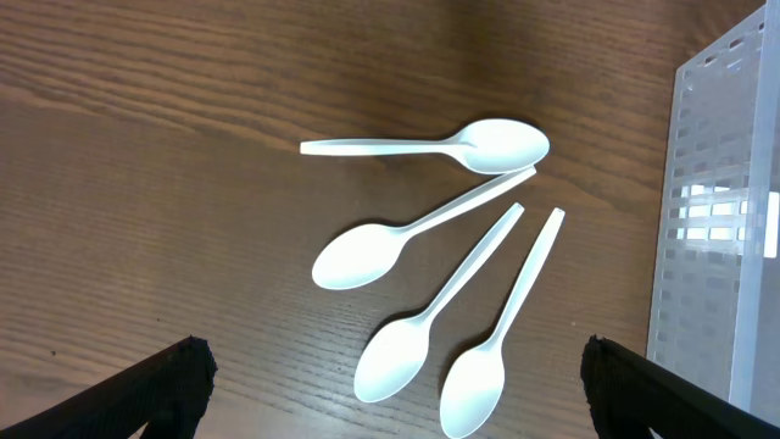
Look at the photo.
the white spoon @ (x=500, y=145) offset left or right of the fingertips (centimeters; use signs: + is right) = 7.4
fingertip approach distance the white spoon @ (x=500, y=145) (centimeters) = 19.4
